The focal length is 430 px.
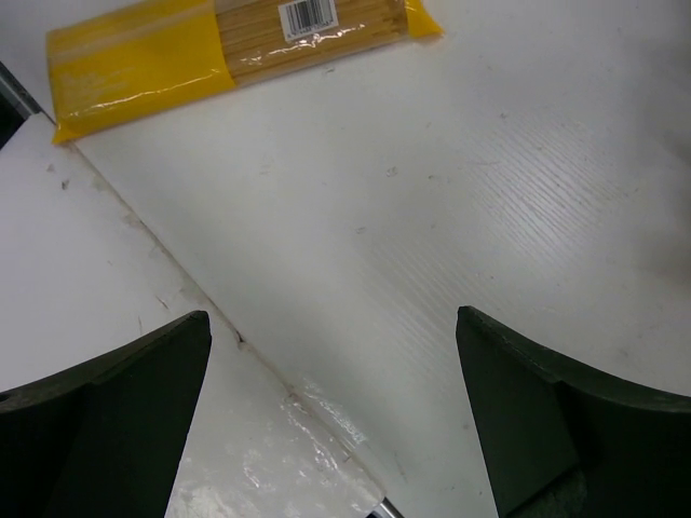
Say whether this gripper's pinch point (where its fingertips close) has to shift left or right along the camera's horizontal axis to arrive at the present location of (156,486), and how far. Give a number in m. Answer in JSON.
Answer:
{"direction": "left", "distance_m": 0.043}

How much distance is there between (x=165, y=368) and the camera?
0.368ft

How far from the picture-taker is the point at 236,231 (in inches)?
12.37

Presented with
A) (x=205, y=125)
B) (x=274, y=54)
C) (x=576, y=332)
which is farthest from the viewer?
(x=205, y=125)

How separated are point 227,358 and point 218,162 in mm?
146

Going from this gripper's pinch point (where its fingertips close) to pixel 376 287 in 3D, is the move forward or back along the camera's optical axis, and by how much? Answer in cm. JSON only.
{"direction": "forward", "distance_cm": 14.5}

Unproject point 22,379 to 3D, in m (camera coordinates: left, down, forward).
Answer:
(0.260, 0.094, 0.337)

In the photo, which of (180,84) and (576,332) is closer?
(576,332)

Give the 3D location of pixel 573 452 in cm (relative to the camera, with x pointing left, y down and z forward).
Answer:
(-3.8, 3.2, 7.2)

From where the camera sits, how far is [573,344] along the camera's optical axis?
0.27 m

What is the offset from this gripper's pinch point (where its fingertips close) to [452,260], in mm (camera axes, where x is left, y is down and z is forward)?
(-76, -20, 137)

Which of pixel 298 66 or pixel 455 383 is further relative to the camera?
pixel 298 66

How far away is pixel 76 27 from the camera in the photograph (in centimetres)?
32.5

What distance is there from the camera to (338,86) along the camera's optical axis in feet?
1.01

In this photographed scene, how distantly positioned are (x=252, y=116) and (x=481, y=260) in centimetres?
19.6

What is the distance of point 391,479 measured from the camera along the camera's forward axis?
11.22 inches

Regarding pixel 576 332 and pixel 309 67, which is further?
pixel 309 67

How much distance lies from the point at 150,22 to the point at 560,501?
0.37 meters

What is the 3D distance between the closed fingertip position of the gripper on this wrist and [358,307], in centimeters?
14.7

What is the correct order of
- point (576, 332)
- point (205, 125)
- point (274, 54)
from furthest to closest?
point (205, 125)
point (274, 54)
point (576, 332)

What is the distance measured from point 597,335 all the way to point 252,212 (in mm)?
247

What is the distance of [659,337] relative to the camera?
261mm

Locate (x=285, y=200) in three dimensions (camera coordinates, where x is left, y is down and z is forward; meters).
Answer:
(0.045, -0.045, 0.309)

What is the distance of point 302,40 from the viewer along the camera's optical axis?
0.29 metres

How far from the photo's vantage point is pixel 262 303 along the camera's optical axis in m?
0.31

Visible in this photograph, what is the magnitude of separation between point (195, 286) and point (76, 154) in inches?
5.97

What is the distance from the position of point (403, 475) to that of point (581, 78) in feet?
0.95
